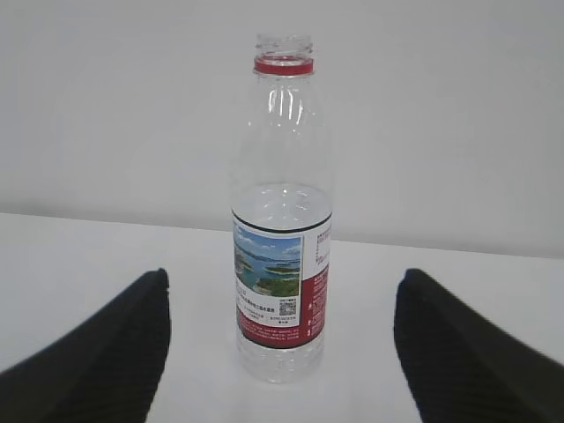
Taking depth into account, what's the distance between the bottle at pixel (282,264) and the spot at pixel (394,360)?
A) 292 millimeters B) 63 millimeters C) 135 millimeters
C) 135 millimeters
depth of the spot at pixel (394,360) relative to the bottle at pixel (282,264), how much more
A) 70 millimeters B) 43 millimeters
A) 70 millimeters
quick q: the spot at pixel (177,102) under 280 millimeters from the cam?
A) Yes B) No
B) No
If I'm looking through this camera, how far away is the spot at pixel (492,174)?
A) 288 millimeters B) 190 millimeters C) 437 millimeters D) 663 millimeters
C) 437 millimeters
